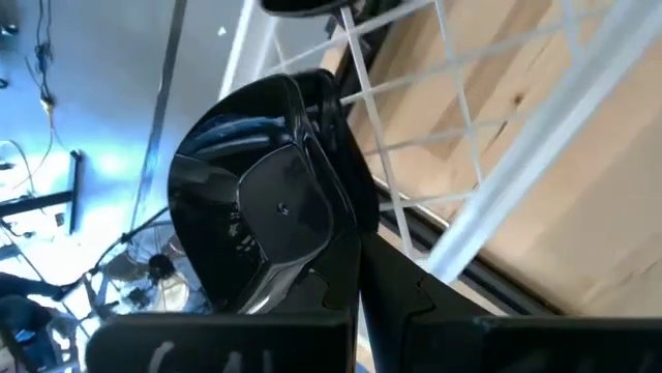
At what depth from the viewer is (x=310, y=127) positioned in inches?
4.64

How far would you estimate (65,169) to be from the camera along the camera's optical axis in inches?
97.56

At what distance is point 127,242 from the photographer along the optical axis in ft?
4.902

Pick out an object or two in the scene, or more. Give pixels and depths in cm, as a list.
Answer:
- glossy black mini plate [260, 208]: 12.9 cm

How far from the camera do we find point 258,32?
15.3cm

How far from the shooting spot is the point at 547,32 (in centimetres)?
22.0

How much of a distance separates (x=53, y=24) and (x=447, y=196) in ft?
9.222

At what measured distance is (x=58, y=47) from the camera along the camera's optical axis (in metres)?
2.133

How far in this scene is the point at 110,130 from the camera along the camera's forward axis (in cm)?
207.1

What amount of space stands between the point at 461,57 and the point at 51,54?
287.8cm

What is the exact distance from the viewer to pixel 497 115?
0.246 meters

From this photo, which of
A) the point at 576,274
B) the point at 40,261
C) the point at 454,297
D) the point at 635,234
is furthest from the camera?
the point at 40,261

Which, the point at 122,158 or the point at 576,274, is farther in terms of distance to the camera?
the point at 122,158

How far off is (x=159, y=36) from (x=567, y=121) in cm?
195.8

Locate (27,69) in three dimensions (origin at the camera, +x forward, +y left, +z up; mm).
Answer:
(2388, 2201, 863)

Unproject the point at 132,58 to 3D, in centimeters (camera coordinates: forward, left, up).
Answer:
(179.7, 108.6, 71.1)

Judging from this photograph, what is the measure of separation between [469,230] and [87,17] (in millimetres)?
2515

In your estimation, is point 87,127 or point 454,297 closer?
point 454,297
